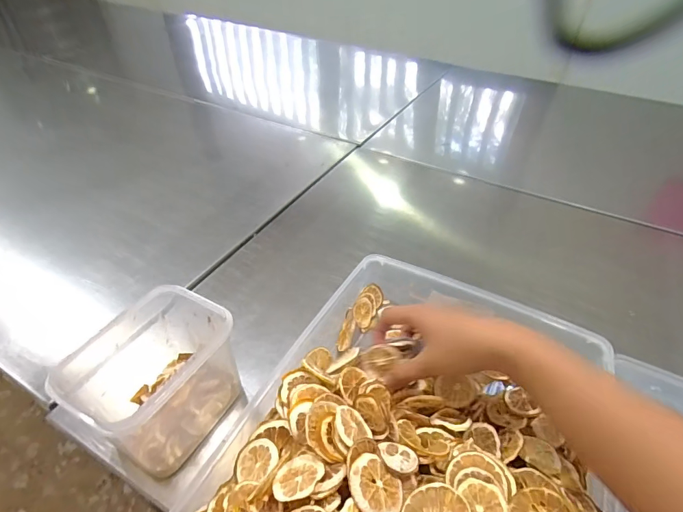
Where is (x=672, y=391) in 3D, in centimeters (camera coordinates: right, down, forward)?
(35.8, 14.8, 41.5)

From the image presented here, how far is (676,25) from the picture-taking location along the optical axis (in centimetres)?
165.5

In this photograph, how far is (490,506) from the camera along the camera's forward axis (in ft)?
0.87

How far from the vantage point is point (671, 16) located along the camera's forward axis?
1639 mm

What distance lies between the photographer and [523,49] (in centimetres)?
222.6

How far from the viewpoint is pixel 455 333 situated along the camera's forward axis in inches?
12.96

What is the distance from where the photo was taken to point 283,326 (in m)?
0.50

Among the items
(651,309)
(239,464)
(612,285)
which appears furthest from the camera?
(612,285)

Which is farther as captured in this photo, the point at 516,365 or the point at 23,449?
the point at 23,449

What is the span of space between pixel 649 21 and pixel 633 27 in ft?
0.20

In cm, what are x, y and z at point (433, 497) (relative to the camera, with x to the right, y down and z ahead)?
(6.4, 16.8, 27.1)

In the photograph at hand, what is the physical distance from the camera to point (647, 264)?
23.62 inches

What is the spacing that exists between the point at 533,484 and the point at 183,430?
11.83 inches

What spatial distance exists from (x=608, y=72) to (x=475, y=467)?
2.40 meters

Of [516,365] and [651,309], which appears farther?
[651,309]

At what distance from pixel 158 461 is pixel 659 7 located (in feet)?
7.79

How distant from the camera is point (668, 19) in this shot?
65.05 inches

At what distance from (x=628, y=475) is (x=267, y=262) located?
0.46 meters

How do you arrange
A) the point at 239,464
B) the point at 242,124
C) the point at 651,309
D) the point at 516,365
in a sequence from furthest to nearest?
the point at 242,124
the point at 651,309
the point at 239,464
the point at 516,365

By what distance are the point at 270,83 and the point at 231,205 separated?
751 millimetres

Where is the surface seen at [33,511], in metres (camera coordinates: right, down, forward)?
(-0.745, 0.620, 0.969)

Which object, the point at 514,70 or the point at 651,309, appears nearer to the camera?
the point at 651,309

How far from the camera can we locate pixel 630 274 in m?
0.63
